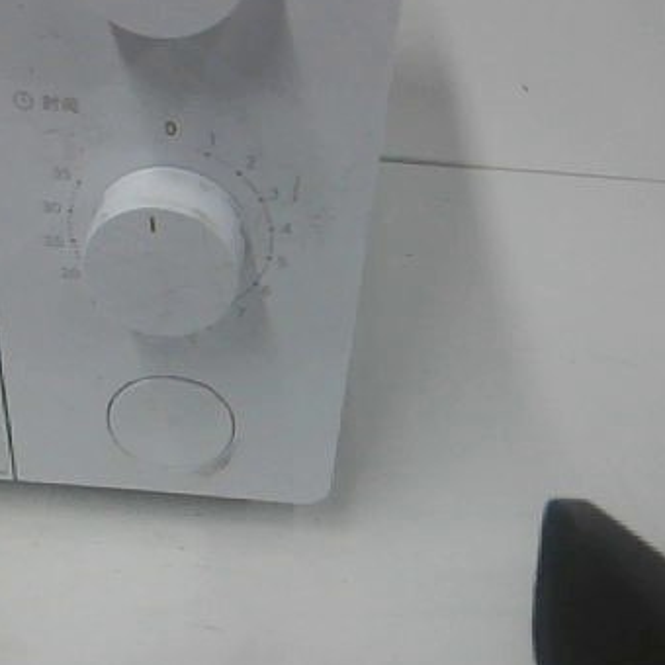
Q: Distance between end-effector fingertips and the round button at x=173, y=423? A rough figure will do.
A: Measured at the fingertips, my distance to the round button at x=173, y=423 is 15 cm.
Q: How far apart sideways are the gripper tips and the timer knob at x=161, y=251, and in what direction? A rough figure will do.
A: The left/right gap between the gripper fingers and the timer knob at x=161, y=251 measures 2 cm left.
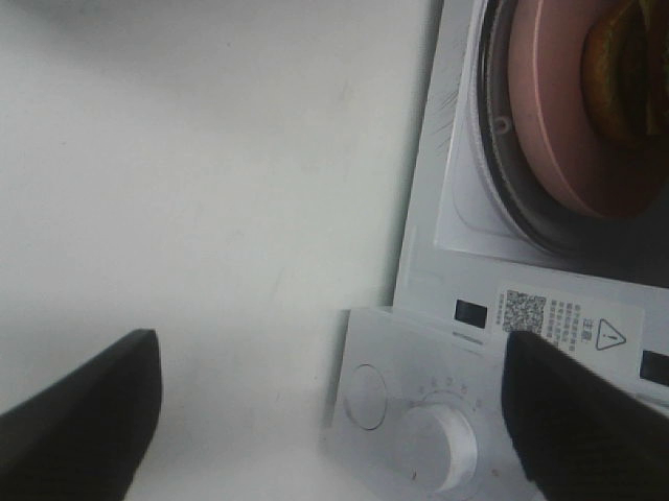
Q: Distance between end-effector fingertips and the round button at x=366, y=395? A rough figure will do.
A: Measured at the fingertips, my distance to the round button at x=366, y=395 is 20 cm.
Q: How far apart sideways are the gripper tips and the plate at x=553, y=114, and in what direction? A rough figure will do.
A: The left/right gap between the gripper fingers and the plate at x=553, y=114 measures 16 cm right.
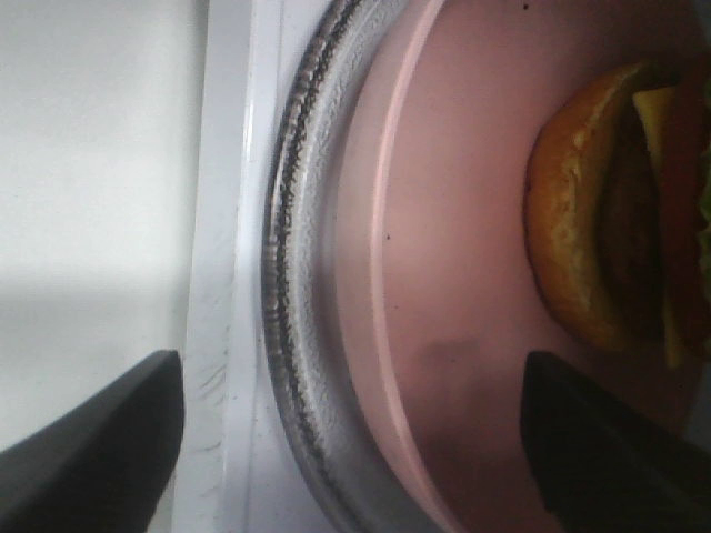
Q: Distance between end-effector fingertips and the pink plate at x=444, y=279? A rough figure will do.
A: Measured at the fingertips, my distance to the pink plate at x=444, y=279 is 7 cm.
Q: How far apart sideways are the gripper tips and the burger at x=622, y=212, and in what direction? A rough figure will do.
A: The left/right gap between the gripper fingers and the burger at x=622, y=212 measures 9 cm right.
